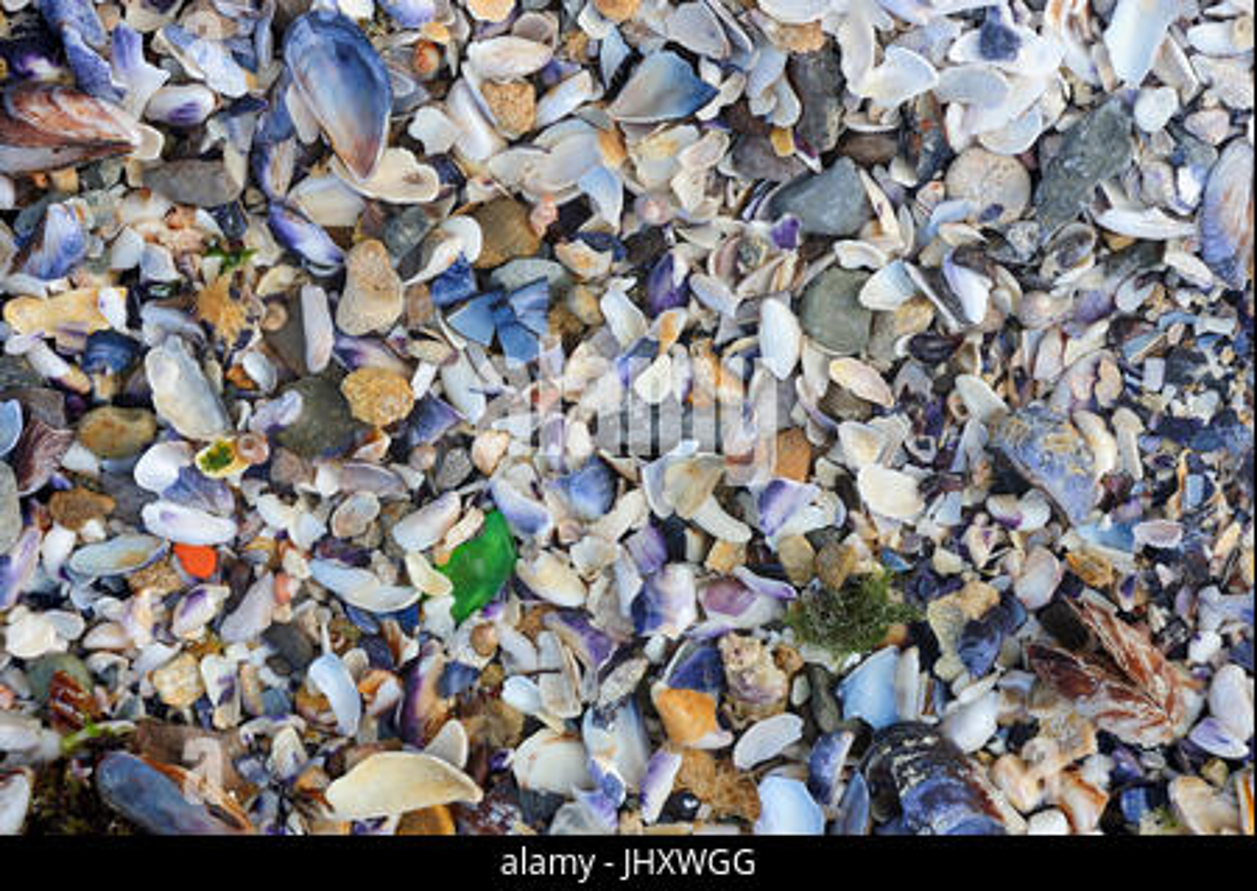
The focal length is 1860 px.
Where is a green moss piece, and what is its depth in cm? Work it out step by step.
Position in the image: (850, 615)
Endpoints: (791, 627), (914, 607)
Span in the image = √((914 − 791)² + (627 − 607)²) = 125 px
Actual span ≈ 3.6 cm
Distance from the camera = focal length × actual span ÷ span in the image = 1860 × 3.6 ÷ 125 = 53.6 cm
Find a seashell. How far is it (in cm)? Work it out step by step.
Position in the image: (342, 87)
Endpoints: (311, 12), (372, 174)
Span in the image = √((372 − 311)² + (174 − 12)²) = 173 px
Actual span ≈ 4.8 cm
Distance from the camera = focal length × actual span ÷ span in the image = 1860 × 4.8 ÷ 173 = 51.6 cm
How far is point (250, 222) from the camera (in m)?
0.531
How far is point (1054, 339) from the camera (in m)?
0.549
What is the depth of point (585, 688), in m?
0.543
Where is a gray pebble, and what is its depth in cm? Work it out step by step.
Position in the image: (1082, 166)
Endpoints: (1040, 236), (1121, 107)
Span in the image = √((1121 − 1040)² + (236 − 107)²) = 152 px
Actual span ≈ 4.4 cm
Distance from the camera = focal length × actual span ÷ span in the image = 1860 × 4.4 ÷ 152 = 53.8 cm
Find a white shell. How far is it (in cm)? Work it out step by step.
Position in the image: (398, 786)
Endpoints: (328, 794), (470, 777)
Span in the image = √((470 − 328)² + (794 − 777)²) = 143 px
Actual span ≈ 4.1 cm
Distance from the camera = focal length × actual span ÷ span in the image = 1860 × 4.1 ÷ 143 = 53.3 cm
